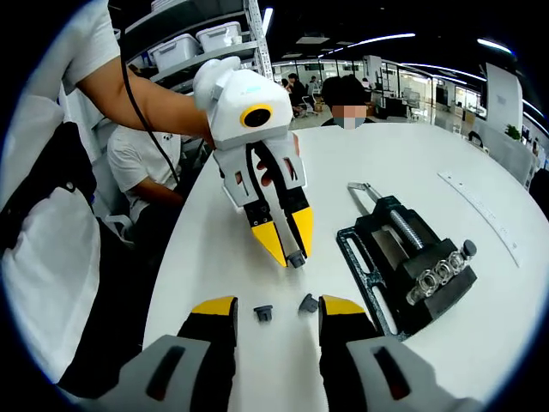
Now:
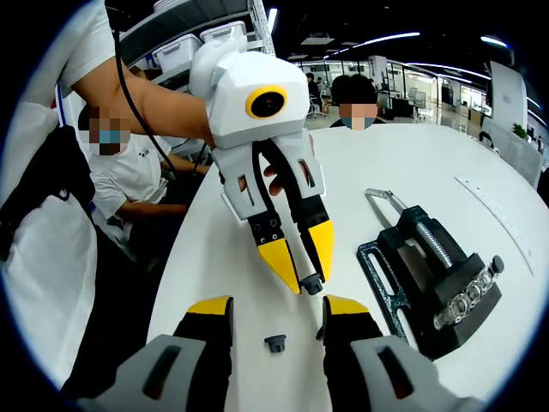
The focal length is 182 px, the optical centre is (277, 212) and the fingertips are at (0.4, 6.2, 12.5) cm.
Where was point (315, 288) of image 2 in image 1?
[298, 262]
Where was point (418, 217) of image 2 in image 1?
[391, 205]
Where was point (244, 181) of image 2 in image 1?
[240, 176]
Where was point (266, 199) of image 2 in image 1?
[258, 190]
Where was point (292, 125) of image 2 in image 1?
[278, 130]
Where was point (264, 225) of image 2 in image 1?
[256, 211]
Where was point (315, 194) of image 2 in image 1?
[297, 186]
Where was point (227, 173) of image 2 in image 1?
[226, 170]
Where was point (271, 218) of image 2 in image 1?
[262, 205]
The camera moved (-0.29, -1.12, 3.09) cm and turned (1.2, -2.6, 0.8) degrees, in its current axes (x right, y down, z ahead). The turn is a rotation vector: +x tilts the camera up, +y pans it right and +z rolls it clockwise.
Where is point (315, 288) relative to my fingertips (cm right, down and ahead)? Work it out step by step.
Same point in image 1: (298, 262)
Lens distortion: too large to triangulate
Depth by eye ≈ 13.1 cm
Right of the camera ≈ 3.0 cm
Down from the camera ≈ 6.0 cm
Offset = (right, down, depth) - fingertips = (3.0, 6.0, 13.1) - (0.4, 6.2, 12.5) = (2.6, -0.2, 0.6) cm
If I closed now, would that point be between the fingertips? maybe
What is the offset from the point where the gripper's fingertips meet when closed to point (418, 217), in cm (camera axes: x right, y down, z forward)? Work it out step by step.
Same point in image 1: (391, 205)
Lens distortion: too large to triangulate
Depth by eye ≈ 14.7 cm
Right of the camera ≈ 14.6 cm
Down from the camera ≈ 0.6 cm
Offset = (right, down, depth) - fingertips = (14.6, 0.6, 14.7) - (0.4, 6.2, 12.5) = (14.2, -5.6, 2.2) cm
If I closed now, would that point be between the fingertips? no
